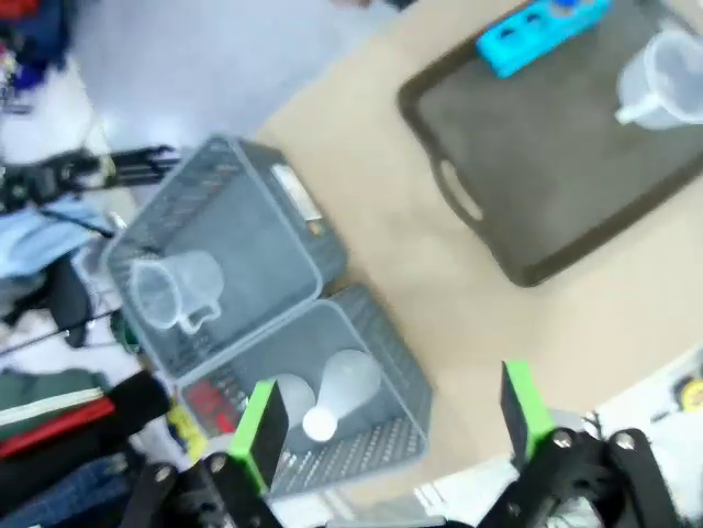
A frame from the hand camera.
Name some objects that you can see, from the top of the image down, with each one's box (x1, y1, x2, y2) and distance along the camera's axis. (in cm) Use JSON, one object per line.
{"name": "blue plastic block", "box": [477, 0, 610, 78], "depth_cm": 34.6}
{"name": "dark brown tray", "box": [399, 0, 703, 286], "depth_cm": 43.3}
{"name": "gray plastic basket", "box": [105, 136, 346, 378], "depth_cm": 56.4}
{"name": "clear plastic measuring cup", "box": [130, 251, 224, 334], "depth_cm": 50.7}
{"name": "gray plastic basket", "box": [181, 286, 432, 496], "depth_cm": 53.4}
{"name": "red plastic object", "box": [186, 382, 237, 435], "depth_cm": 56.4}
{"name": "blue jeans", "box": [0, 454, 131, 528], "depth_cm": 101.0}

